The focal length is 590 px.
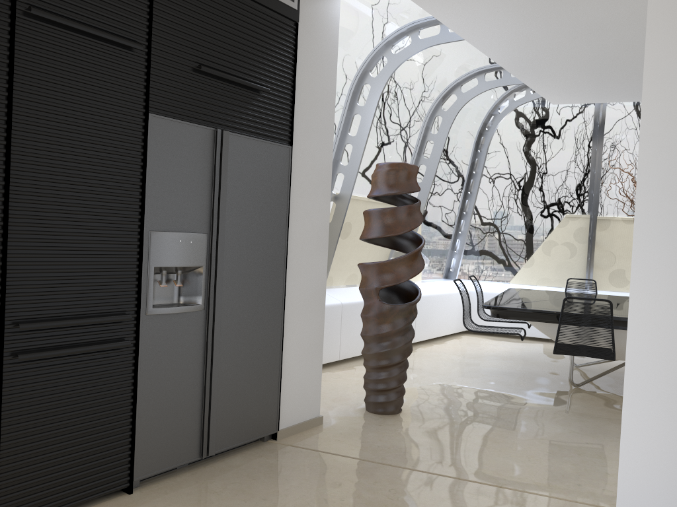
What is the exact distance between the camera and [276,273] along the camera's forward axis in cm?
349

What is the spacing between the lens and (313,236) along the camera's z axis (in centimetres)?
379

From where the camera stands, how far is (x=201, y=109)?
2996 millimetres

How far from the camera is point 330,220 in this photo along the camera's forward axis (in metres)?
6.02

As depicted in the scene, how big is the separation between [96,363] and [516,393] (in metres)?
3.67

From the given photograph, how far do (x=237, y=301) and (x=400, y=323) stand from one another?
1379mm

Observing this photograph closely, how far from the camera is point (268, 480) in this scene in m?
3.01

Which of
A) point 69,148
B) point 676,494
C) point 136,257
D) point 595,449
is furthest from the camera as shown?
point 595,449

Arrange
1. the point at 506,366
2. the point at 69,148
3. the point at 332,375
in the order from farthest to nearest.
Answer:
the point at 506,366
the point at 332,375
the point at 69,148

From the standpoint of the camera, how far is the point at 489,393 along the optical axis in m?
5.03

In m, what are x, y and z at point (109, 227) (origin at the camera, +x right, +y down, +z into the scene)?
(-1.02, -0.12, 2.61)

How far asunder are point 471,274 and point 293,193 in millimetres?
5713

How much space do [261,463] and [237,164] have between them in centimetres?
165

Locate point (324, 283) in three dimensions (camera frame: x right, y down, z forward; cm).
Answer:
(-9, 20, 391)

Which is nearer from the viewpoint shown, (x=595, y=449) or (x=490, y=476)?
(x=490, y=476)

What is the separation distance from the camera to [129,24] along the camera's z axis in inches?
104

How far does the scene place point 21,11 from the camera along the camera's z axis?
2264 mm

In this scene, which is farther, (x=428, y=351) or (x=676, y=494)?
(x=428, y=351)

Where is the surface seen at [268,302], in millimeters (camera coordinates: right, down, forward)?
(-415, 290, 3453)

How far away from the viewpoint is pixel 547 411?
4544 millimetres

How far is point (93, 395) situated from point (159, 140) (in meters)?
1.21

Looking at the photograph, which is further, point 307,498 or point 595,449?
point 595,449

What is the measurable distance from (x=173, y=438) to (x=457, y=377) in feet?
10.8
